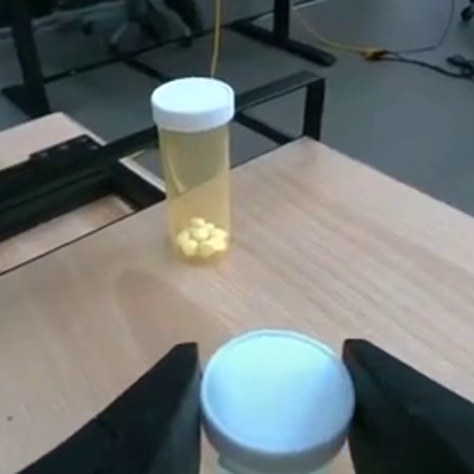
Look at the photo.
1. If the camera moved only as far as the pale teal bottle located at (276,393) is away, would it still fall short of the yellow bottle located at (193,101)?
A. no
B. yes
B
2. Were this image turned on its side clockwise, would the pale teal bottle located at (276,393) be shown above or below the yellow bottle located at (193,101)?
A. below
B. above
A
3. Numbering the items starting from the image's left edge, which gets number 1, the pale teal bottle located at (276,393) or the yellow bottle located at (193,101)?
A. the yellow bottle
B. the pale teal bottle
A
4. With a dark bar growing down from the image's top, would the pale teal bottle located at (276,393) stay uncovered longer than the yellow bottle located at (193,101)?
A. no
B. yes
B
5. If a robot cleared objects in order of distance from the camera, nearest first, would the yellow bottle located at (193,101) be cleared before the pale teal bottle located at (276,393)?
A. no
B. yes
A
